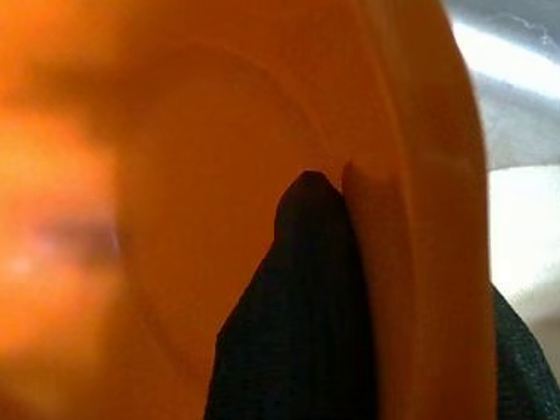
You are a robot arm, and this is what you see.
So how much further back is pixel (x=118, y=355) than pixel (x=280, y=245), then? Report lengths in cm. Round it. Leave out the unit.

8

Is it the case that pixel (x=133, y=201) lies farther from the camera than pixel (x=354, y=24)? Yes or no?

yes

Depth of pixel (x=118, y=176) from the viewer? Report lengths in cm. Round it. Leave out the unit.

15

